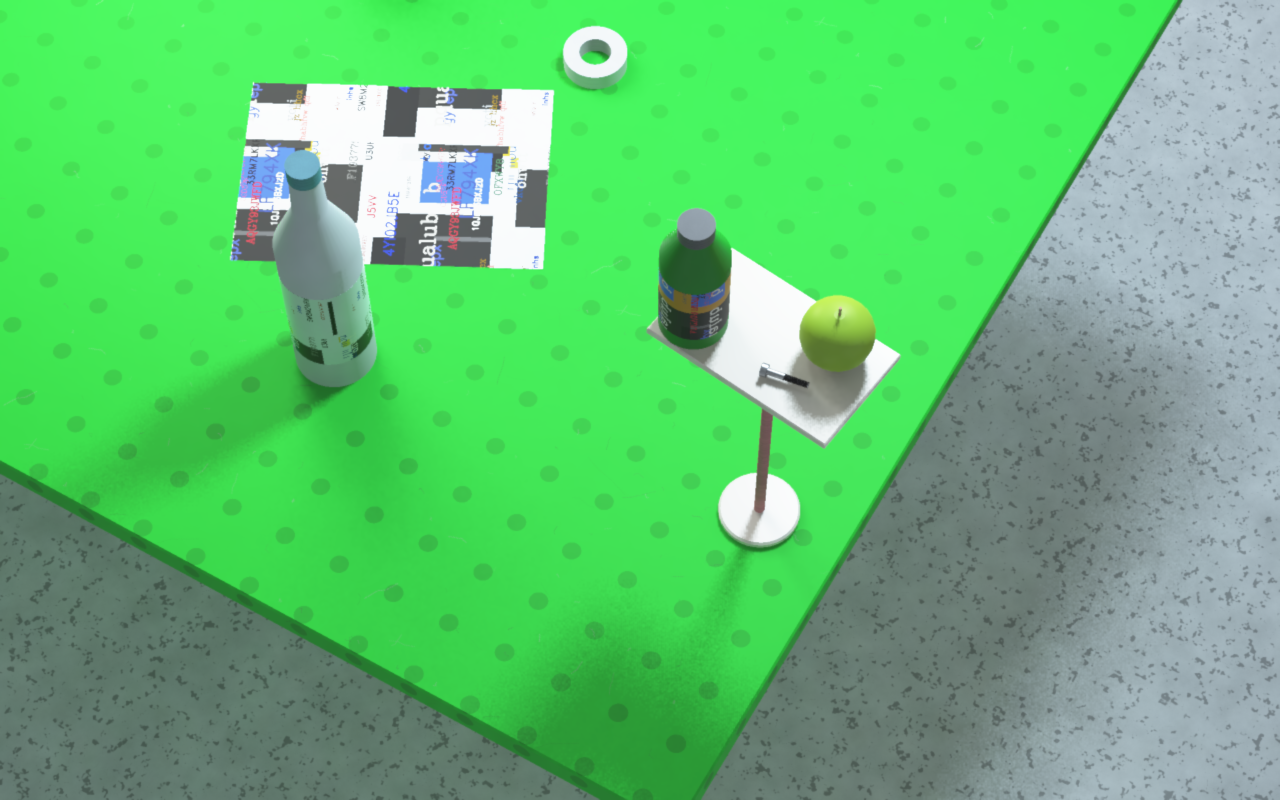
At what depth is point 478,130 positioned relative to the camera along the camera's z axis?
8.755 feet

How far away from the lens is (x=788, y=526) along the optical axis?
2440 mm

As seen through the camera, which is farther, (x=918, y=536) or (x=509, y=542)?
(x=918, y=536)

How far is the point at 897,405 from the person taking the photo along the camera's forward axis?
2.512m

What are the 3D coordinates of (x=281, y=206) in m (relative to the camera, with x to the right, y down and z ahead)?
(-0.344, -0.186, 2.623)

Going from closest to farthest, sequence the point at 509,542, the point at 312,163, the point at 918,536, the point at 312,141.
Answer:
the point at 312,163 → the point at 509,542 → the point at 312,141 → the point at 918,536

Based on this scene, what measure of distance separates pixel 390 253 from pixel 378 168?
3.93 inches

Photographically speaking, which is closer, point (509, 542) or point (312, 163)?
point (312, 163)

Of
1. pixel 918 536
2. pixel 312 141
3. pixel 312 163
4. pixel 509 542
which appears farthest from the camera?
pixel 918 536

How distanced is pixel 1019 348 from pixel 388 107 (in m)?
1.173

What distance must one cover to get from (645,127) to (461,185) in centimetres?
19.1

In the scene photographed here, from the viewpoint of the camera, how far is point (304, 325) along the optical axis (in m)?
2.436

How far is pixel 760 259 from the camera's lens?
259.3 cm

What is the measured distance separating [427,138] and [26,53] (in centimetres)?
41.6

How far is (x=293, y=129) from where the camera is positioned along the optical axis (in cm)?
266.9

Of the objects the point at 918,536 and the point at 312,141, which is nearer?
the point at 312,141

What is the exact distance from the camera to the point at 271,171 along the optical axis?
2643 millimetres

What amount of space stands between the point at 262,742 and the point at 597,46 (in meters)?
1.037

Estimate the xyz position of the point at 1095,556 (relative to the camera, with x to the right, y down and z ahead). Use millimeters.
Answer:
(569, 195, 3410)

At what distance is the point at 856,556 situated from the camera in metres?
3.409

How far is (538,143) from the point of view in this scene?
8.729 feet

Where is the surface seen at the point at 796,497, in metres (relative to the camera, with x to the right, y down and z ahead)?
(0.141, 0.088, 2.456)

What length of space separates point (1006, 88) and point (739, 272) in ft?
1.887
